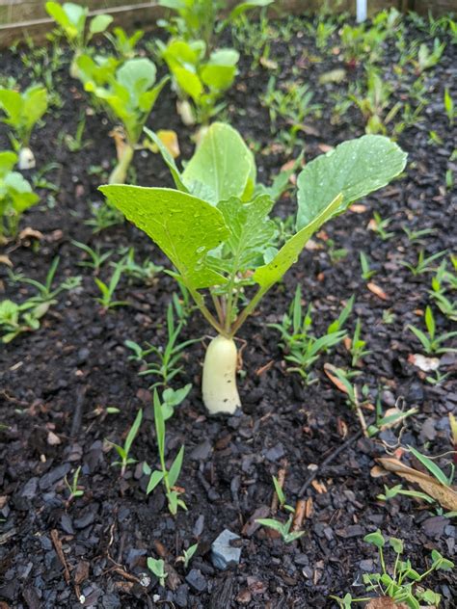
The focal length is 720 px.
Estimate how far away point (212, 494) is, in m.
0.497
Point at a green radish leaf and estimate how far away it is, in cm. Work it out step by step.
Pixel: (174, 227)
Endpoints: (100, 186), (225, 279)
Span in the image = √((225 - 100)² + (279 - 186)²) = 156 px
Physical span ≈ 9.0 cm
Distance from the camera = focal length · physical span / span in the image = 720 · 9.0 / 156 = 41.5 cm
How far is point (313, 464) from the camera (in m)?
0.516
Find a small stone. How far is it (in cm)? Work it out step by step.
Pixel: (225, 550)
Endpoints: (223, 569), (228, 529)
Span in the image = √((228 - 223)² + (569 - 529)²) = 40 px
Physical span ≈ 2.6 cm
Distance from the camera = focal length · physical span / span in the image = 720 · 2.6 / 40 = 46.8 cm
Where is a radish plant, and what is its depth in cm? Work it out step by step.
Pixel: (242, 229)
Endpoints: (184, 284), (384, 137)
Span in the image = √((384 - 184)² + (284 - 137)²) = 248 px
Physical span ≈ 16.6 cm
Distance from the camera = focal length · physical span / span in the image = 720 · 16.6 / 248 = 48.2 cm
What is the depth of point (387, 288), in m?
0.649
